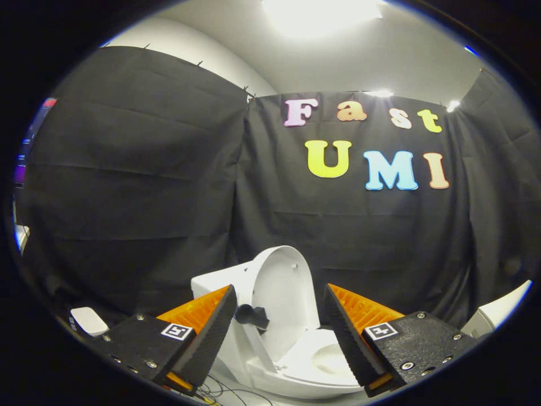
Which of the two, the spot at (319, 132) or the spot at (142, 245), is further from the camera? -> spot at (319, 132)
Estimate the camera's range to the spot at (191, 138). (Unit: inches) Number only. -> 40.4
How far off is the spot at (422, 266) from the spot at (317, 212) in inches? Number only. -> 32.0
